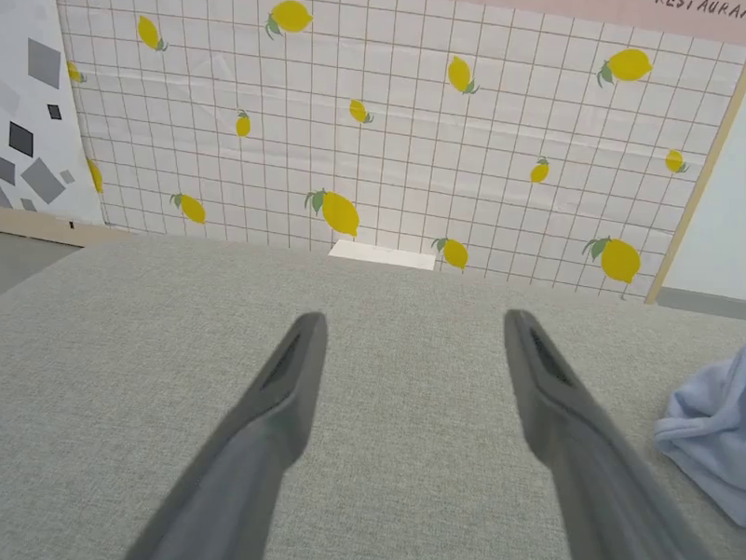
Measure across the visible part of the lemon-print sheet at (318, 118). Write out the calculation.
Real size ~ 119.4 cm
Edges: (74, 85), (700, 171)
Size in the image = sqrt((700 - 74)**2 + (171 - 85)**2) = 632 px
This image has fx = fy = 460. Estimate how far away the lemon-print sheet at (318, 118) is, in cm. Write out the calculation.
Depth = focal length * real size / size in the image = 460 * 119.4 / 632 = 86.9 cm
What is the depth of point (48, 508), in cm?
20.3
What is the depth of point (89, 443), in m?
0.23
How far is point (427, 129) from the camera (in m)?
0.83
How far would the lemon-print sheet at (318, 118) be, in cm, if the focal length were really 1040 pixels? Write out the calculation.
Depth = focal length * real size / size in the image = 1040 * 119.4 / 632 = 196.5 cm
